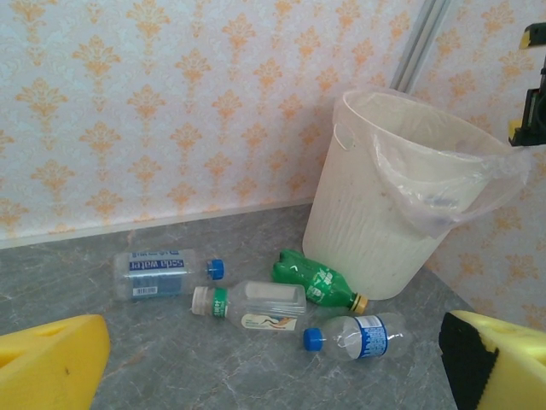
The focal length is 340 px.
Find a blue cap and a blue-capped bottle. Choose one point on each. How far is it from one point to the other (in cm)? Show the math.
Blue cap: at (313, 337), depth: about 46.1 cm
Blue-capped bottle: at (154, 273), depth: about 47.3 cm
Gap across the image: about 23.9 cm
Depth gap = 47.3 - 46.1 = 1.2 cm
Distance = sqrt(gap across the image^2 + depth gap^2) = sqrt(23.9^2 + 1.2^2) = 23.9 cm
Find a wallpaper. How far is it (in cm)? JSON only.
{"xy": [476, 76], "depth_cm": 65.4}
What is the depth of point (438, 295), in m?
0.653
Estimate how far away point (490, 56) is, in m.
0.629
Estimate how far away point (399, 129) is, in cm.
66.1
